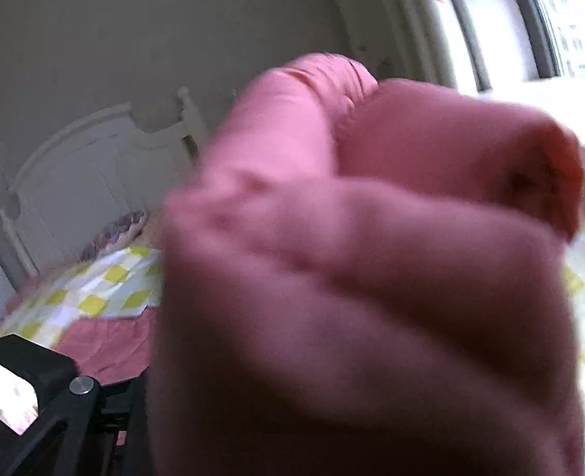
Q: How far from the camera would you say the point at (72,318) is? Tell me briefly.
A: From the lens, the point at (72,318) is about 504 millimeters away.
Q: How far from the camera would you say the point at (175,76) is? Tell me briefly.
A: From the lens, the point at (175,76) is about 1165 millimeters away.
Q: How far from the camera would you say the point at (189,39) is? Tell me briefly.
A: From the lens, the point at (189,39) is about 1096 millimeters away.
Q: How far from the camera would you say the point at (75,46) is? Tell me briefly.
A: From the lens, the point at (75,46) is about 1075 millimeters away.
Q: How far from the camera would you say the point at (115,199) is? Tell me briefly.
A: From the lens, the point at (115,199) is about 1401 millimeters away.
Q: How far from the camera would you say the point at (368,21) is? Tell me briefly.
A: From the lens, the point at (368,21) is about 817 millimeters away.
